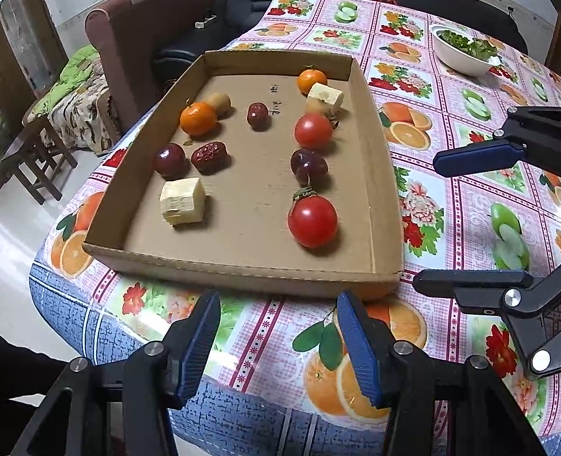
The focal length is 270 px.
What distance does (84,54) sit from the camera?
1.481 metres

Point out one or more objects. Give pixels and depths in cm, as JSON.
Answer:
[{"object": "round red tomato", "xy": [312, 221], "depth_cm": 16.4}]

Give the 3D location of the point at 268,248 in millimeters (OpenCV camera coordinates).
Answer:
(-8, 14, 184)

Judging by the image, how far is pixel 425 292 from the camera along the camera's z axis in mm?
109

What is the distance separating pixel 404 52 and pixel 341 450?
21.86 inches

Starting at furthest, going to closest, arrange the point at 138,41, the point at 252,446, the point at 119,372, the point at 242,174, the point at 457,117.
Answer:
the point at 138,41, the point at 457,117, the point at 242,174, the point at 252,446, the point at 119,372

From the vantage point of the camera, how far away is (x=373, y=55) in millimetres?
365

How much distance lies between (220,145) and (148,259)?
119mm

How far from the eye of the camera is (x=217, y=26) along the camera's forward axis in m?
1.205

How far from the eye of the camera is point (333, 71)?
1.011ft

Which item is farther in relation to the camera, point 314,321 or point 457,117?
point 457,117

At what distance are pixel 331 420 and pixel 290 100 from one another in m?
0.298

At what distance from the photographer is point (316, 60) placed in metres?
0.300

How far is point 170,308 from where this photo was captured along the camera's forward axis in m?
0.162

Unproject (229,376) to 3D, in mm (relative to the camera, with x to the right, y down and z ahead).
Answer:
(-29, 86, 137)

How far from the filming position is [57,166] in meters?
1.326

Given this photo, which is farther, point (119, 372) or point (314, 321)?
point (314, 321)

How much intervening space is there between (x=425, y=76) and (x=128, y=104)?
137.8 cm
